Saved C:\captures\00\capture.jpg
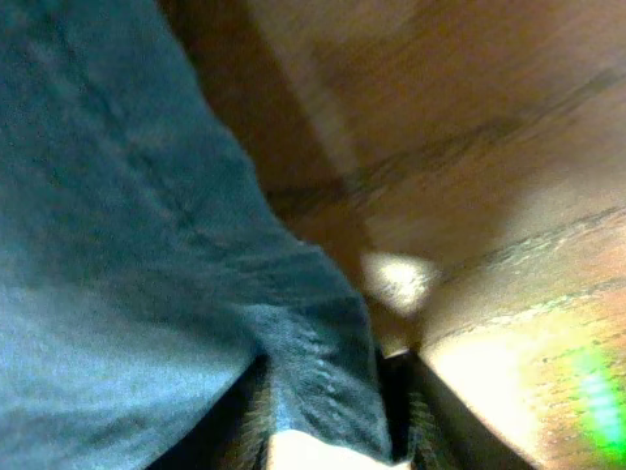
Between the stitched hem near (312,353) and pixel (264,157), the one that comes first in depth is pixel (264,157).
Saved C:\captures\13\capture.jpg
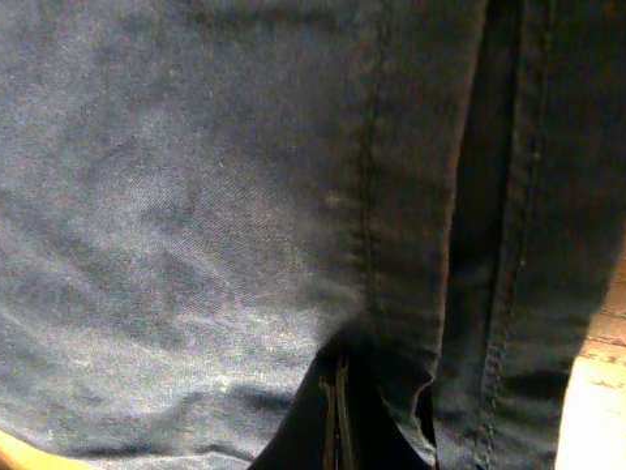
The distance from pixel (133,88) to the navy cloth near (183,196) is one inch.
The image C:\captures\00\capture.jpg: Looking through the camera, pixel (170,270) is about three inches away.
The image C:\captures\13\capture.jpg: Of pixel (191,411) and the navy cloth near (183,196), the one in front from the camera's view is the navy cloth near (183,196).
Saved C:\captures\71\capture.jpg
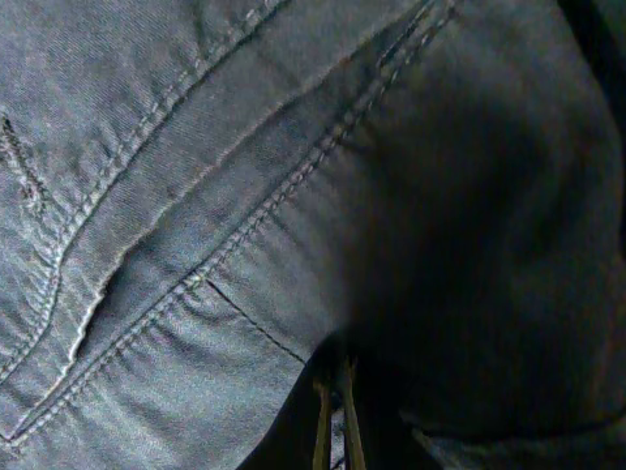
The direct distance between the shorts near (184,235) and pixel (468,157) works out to three inches.
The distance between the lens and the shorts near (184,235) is four inches.
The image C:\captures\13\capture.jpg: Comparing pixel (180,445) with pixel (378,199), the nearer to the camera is pixel (378,199).
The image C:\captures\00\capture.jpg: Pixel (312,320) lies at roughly three inches from the camera.
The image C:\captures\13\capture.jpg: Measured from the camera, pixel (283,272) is three inches away.
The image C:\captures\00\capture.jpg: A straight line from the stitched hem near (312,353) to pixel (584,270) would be two inches long.
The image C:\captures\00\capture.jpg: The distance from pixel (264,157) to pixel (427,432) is two inches.
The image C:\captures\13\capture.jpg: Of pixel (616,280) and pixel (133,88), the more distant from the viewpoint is pixel (133,88).
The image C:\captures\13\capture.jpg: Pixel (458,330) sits three inches from the camera.
